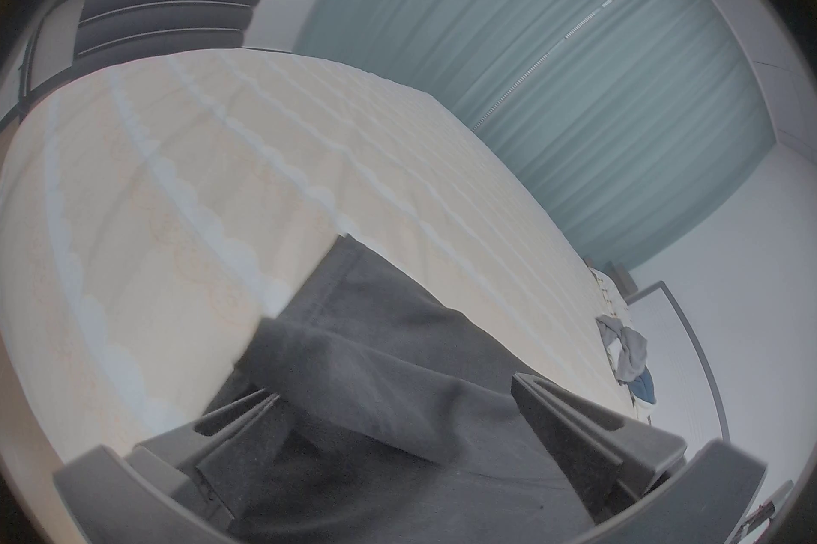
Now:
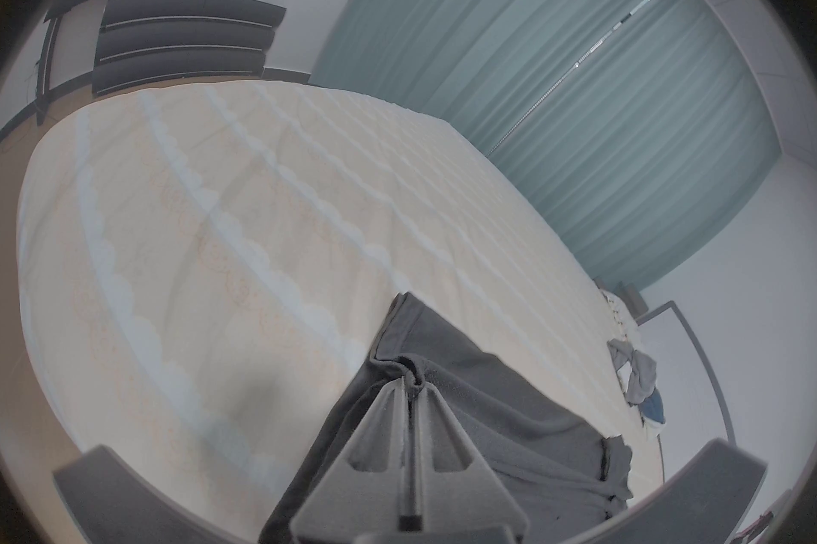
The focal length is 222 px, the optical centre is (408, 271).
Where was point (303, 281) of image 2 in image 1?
[228, 217]
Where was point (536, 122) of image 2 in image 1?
[524, 96]
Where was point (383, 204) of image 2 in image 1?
[338, 153]
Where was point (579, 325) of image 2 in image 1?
[565, 296]
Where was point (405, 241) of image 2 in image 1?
[358, 188]
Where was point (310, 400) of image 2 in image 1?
[214, 341]
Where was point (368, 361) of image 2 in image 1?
[291, 303]
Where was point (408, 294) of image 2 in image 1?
[348, 236]
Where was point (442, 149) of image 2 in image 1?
[420, 115]
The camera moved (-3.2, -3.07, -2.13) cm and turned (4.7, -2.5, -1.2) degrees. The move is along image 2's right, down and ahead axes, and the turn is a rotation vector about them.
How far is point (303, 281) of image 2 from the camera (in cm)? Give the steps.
Same point in image 1: (228, 217)
Lens distortion: too large to triangulate
Estimated depth ≈ 13.3 cm
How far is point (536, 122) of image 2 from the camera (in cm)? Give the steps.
Same point in image 1: (524, 96)
Lens distortion: too large to triangulate
Estimated depth ≈ 112.7 cm
